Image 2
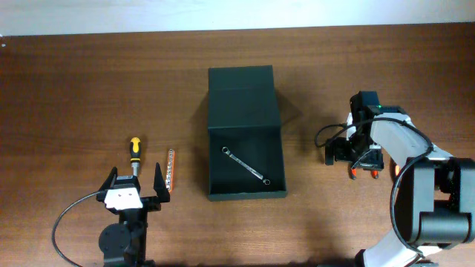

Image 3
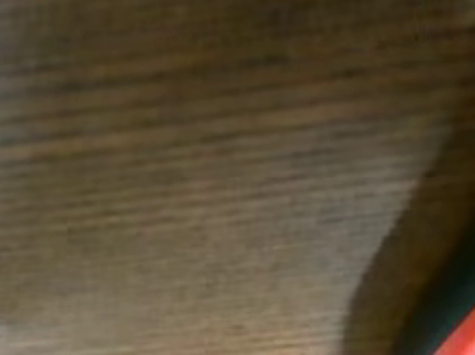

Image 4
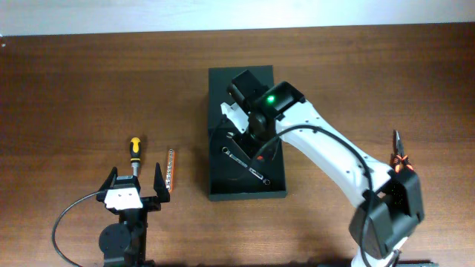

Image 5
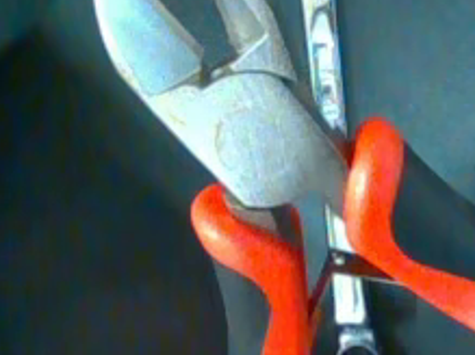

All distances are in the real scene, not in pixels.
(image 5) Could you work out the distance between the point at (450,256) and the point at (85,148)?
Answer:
approximately 18.2 cm
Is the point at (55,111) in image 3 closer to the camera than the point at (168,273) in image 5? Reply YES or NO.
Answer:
YES
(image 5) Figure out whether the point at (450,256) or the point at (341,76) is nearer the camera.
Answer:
the point at (450,256)
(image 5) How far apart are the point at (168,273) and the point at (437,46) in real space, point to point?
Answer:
approximately 11.9 cm
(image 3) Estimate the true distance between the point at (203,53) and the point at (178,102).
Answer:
approximately 0.7 cm
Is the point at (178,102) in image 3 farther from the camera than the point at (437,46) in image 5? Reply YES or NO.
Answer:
NO
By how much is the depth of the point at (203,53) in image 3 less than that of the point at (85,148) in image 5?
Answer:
15.8 cm
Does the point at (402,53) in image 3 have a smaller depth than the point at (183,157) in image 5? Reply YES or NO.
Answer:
YES
